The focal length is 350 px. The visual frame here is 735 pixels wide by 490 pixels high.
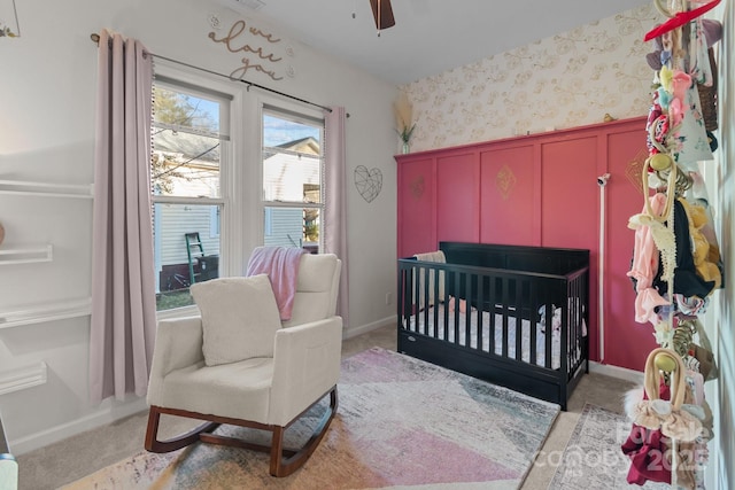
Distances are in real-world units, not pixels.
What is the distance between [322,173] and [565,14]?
232 centimetres

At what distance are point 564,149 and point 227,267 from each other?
9.36ft

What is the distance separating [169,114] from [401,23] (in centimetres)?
186

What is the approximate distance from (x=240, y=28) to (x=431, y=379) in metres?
2.96

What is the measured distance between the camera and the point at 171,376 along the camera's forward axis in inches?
64.1

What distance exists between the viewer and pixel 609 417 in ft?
6.64

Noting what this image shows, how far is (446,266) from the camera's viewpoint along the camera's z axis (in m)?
2.69

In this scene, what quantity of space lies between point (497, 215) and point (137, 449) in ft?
10.2

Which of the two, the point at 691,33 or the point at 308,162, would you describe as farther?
the point at 308,162

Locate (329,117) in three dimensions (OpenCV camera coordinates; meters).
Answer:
(-0.36, -1.19, 3.25)

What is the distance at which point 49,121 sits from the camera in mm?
1865

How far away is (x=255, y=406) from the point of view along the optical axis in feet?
5.01

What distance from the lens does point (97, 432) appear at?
1.98 m

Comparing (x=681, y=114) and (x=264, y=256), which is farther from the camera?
(x=264, y=256)

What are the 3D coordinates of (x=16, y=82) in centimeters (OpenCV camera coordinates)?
(-178, -83, 177)

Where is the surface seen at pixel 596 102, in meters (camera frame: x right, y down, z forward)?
(1.81, -1.12, 2.75)

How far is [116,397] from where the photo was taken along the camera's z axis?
202 cm

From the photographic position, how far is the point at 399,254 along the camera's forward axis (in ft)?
13.3

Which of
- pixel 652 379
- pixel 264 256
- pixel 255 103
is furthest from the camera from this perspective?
pixel 255 103

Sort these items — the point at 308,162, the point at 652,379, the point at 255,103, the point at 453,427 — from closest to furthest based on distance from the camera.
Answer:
the point at 652,379
the point at 453,427
the point at 255,103
the point at 308,162

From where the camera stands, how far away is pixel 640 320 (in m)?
0.64

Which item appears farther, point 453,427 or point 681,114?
point 453,427

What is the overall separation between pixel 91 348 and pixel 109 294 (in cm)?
31
